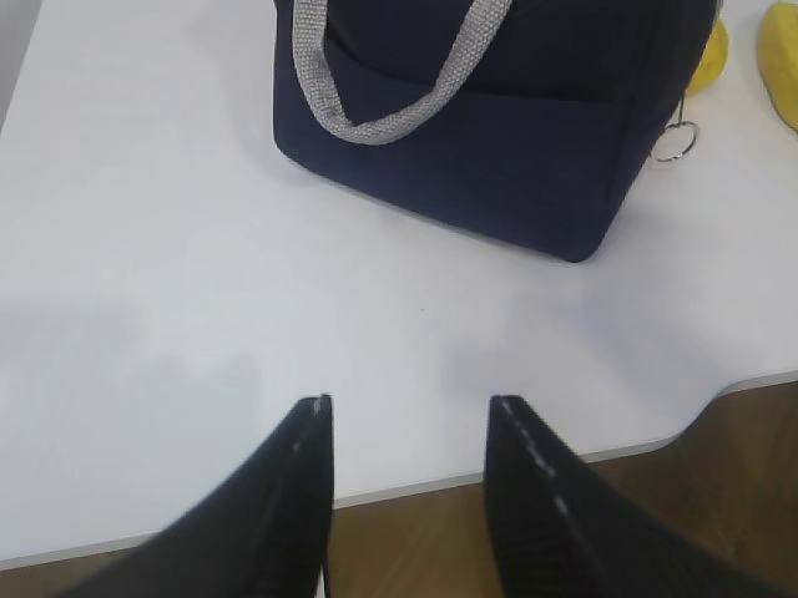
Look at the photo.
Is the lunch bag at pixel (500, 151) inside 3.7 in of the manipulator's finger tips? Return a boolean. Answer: false
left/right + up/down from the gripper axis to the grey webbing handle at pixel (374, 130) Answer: left by 1.5 cm, then up by 3.9 cm
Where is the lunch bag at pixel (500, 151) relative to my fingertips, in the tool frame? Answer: right by 4.7 cm, then up by 2.5 cm, then forward by 21.1 cm
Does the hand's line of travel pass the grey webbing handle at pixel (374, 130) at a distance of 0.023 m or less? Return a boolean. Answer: false
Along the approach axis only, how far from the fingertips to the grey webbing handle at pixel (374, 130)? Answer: 18.8 cm
